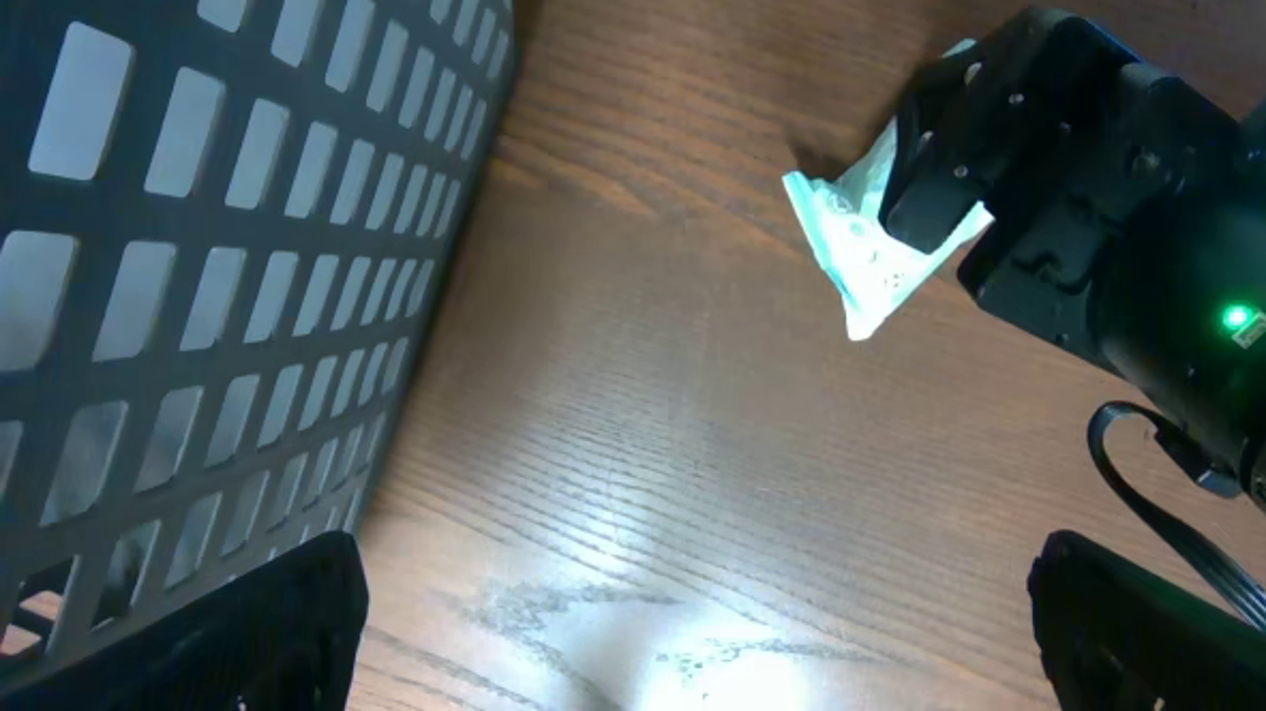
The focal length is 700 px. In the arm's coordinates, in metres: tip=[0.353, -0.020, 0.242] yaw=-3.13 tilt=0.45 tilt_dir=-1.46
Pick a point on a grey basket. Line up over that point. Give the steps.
Grey basket: at (253, 82)
Spot straight below the gripper: (714, 392)
Gap right in the picture ≈ -0.104 m
Gap up in the picture ≈ 0.088 m
Picture right, in the arm's axes = (cos(yaw), sin(yaw)) = (cos(-3.13), sin(-3.13)) = (-1.000, -0.012)
Picture up, in the arm's axes = (-sin(yaw), cos(yaw)) = (0.012, -1.000)
Move = gap right × picture right + gap up × picture up = -0.104 × (-1.000, -0.012) + 0.088 × (0.012, -1.000) = (0.105, -0.087) m
Goal = tip + move = (0.353, -0.020) + (0.105, -0.087) = (0.458, -0.107) m
Length of the move = √(0.105² + (-0.087)²) = 0.136 m
Lined up already (within 0.02 m)? 0.136 ≥ 0.02, so no
